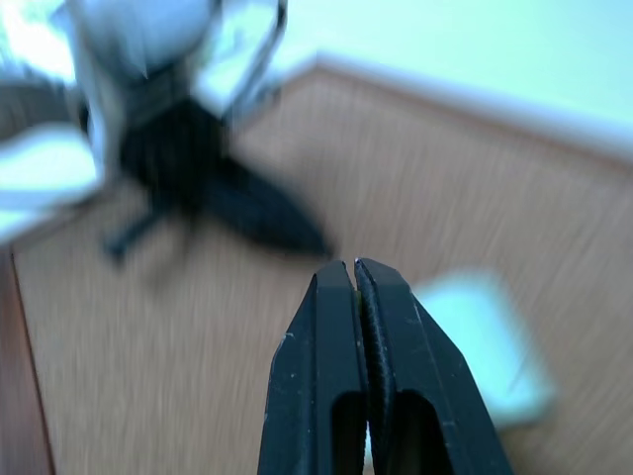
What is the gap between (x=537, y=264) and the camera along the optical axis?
0.16 meters

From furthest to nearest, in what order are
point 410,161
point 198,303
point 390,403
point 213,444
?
point 410,161 > point 198,303 > point 213,444 > point 390,403

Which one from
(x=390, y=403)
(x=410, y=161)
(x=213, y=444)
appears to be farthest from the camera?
(x=410, y=161)

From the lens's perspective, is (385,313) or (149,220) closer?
(385,313)

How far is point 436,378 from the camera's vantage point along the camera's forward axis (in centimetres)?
6.2

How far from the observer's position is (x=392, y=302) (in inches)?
2.96

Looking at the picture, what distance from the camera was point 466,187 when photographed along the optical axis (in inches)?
7.67

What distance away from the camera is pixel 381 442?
0.07 meters

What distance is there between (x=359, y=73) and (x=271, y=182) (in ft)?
0.50

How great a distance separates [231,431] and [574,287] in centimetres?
13.8

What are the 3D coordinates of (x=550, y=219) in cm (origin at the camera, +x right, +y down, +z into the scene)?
(10.5, -0.9, 17.1)

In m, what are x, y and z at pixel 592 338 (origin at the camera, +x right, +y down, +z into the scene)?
(0.097, 0.034, 0.133)

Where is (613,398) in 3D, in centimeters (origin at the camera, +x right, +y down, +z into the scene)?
(9.4, 5.0, 12.0)

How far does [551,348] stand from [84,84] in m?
0.22

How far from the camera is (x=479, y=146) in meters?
0.21

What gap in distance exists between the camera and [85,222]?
244 millimetres

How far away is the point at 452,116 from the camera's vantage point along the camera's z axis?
0.24m

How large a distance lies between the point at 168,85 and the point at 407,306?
157mm

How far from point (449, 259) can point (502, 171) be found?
6.4 cm

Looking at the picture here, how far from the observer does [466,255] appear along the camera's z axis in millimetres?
167

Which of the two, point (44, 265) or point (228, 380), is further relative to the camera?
point (44, 265)

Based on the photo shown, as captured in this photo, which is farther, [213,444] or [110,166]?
[110,166]
